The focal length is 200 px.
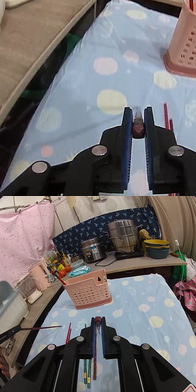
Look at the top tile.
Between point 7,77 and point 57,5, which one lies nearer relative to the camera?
point 7,77

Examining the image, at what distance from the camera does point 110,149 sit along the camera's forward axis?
85mm

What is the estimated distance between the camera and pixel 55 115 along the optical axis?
0.326 metres

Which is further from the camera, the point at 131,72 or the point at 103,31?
the point at 103,31

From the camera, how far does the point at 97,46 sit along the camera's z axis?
42.4 cm

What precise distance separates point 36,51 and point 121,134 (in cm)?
30.8

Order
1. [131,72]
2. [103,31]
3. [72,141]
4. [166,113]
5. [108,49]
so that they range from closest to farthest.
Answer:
[72,141] → [166,113] → [131,72] → [108,49] → [103,31]

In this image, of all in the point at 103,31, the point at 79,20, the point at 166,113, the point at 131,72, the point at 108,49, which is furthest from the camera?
the point at 79,20

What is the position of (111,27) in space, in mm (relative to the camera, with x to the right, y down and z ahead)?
(31, -176, 467)

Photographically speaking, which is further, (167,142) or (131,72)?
(131,72)

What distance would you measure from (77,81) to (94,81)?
3.2 cm

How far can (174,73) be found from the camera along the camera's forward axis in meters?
0.385

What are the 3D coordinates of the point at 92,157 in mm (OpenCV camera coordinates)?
(-3, 25, 79)

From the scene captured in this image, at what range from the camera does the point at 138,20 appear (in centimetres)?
50.0

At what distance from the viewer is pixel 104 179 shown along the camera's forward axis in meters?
0.072

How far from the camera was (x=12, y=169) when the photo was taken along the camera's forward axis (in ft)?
0.889

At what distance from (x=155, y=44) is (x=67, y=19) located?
0.216 metres

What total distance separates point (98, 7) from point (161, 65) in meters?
0.316

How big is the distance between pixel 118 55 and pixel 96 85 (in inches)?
3.64

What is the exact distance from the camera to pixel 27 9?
452mm

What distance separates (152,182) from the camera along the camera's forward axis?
0.225ft

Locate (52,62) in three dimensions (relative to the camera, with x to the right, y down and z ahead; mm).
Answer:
(-102, -74, 421)

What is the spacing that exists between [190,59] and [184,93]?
71 mm
